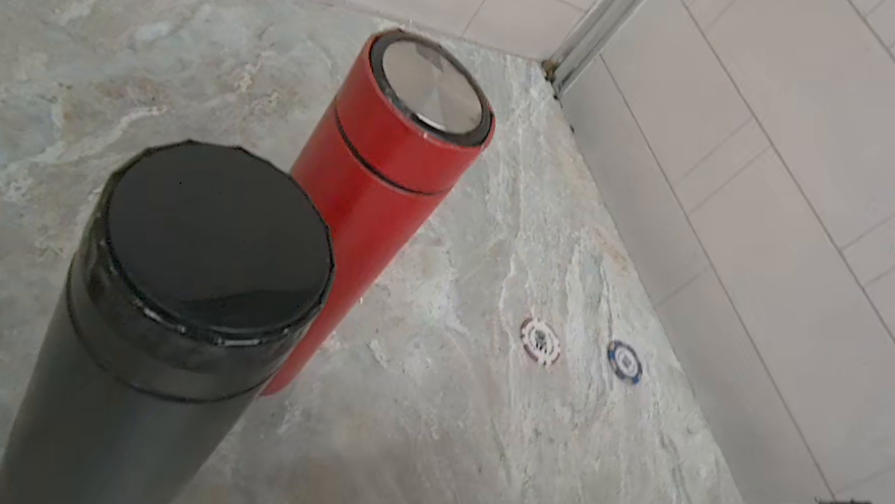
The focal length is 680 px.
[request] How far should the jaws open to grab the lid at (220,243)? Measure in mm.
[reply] Approx. 57 mm.
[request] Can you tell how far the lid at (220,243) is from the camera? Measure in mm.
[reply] Approx. 185 mm.
